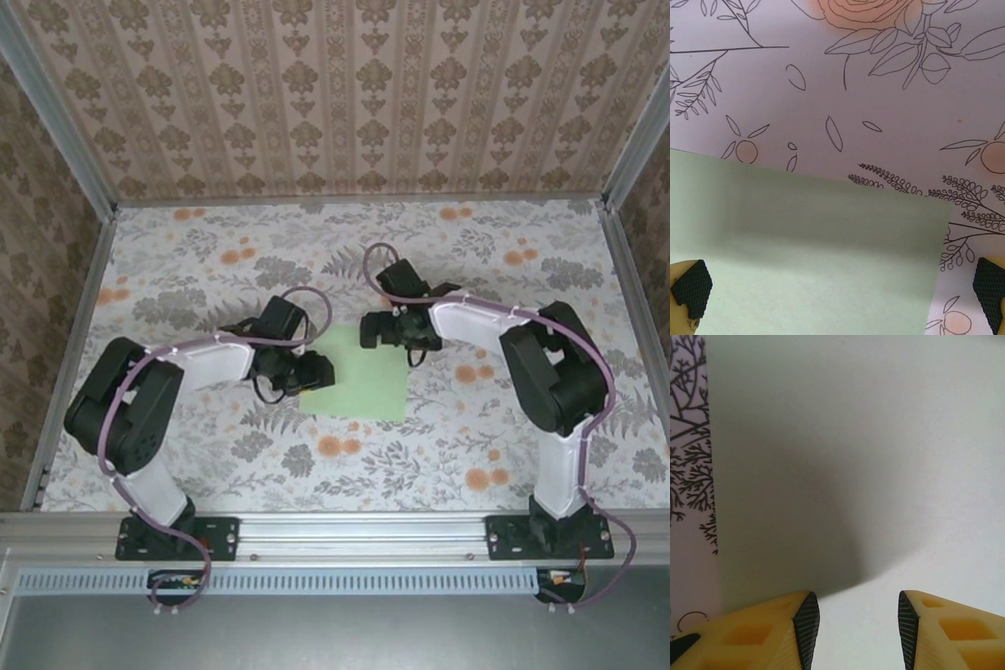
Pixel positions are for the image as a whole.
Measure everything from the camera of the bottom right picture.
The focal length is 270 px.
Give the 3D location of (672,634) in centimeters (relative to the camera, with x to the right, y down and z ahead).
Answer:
(-4.5, 3.6, 7.5)

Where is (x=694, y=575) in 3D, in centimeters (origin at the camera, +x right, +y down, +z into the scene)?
(-3.8, 1.9, 7.4)

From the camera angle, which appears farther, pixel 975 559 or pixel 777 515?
pixel 975 559

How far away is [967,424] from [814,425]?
6.6cm

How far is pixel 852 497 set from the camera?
0.295 ft

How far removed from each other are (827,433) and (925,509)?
5.2 cm

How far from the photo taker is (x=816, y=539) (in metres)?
0.088

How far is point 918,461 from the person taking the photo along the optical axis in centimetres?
9.9

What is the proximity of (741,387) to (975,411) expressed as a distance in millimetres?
88

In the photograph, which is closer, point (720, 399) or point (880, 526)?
point (720, 399)

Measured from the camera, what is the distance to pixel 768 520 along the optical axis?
79mm

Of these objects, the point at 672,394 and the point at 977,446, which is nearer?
the point at 672,394

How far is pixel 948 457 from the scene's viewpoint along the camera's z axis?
10.5 centimetres

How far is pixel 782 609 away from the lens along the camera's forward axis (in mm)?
76

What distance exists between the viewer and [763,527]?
7.9 centimetres

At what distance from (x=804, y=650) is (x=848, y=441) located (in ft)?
0.208

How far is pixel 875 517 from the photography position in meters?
0.097
